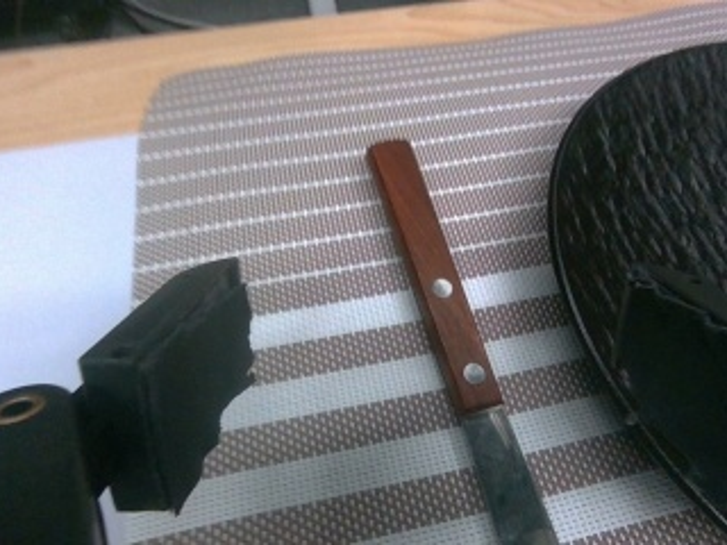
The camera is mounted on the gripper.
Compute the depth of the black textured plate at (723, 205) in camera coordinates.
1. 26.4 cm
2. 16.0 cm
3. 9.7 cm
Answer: 2
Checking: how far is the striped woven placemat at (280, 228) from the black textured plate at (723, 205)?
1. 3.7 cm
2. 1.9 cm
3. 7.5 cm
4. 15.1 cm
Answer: 4
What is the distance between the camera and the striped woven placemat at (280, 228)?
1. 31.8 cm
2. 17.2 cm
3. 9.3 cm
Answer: 2
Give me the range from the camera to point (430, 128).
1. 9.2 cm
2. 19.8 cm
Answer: 2
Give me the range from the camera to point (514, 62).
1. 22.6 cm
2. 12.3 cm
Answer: 1
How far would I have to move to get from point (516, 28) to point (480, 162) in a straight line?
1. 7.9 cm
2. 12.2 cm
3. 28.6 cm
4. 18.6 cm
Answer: 2
